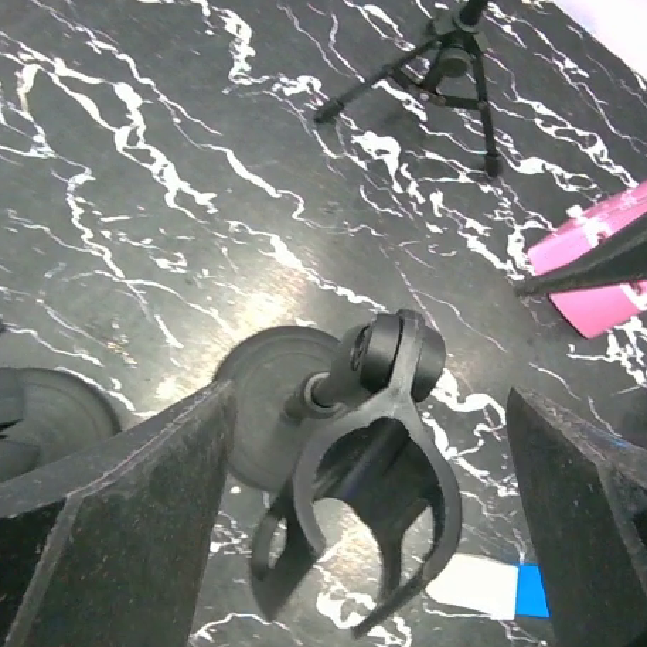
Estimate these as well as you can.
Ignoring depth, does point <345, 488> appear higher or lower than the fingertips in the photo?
In the photo, point <345, 488> appears lower than the fingertips.

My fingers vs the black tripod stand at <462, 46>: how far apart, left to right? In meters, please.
Should be 0.061 meters to the right.

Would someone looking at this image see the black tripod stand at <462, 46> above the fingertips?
Yes.

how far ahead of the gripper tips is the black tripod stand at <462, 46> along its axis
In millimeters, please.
320 millimeters or so.

